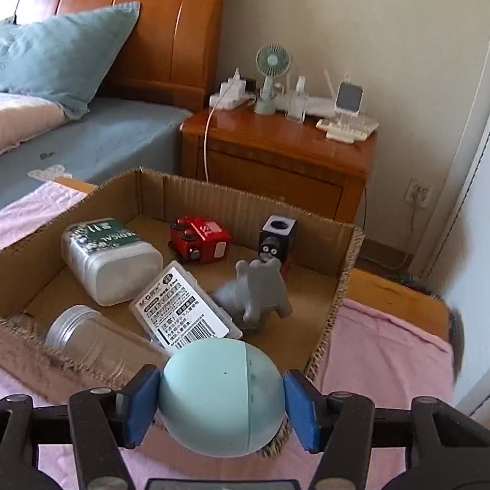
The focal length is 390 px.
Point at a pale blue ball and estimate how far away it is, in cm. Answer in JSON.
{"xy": [222, 389], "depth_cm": 12.2}
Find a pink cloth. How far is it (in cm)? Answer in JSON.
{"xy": [380, 357], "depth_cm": 31.9}
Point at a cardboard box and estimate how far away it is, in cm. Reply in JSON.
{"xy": [27, 278], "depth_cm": 30.4}
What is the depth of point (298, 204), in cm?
91.3
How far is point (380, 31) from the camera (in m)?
0.876
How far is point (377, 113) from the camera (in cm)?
103.6
